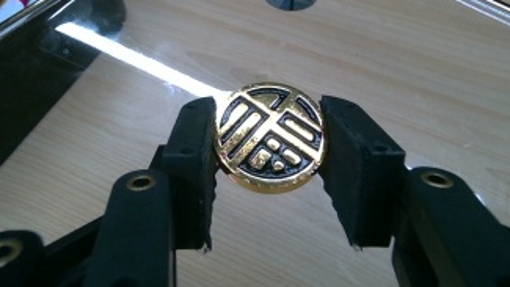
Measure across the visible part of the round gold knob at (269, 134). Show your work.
Actual size ≈ 3.1 cm
Edge pixels: (269, 83), (269, 192)
Size in the image = 192 - 83 = 109 px
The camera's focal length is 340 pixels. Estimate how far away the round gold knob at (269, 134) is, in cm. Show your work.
Depth = focal length × actual size / size in the image = 340 × 3.1 / 109 = 9.7 cm
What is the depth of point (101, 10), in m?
0.280
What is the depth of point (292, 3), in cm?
30.0
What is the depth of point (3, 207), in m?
0.206
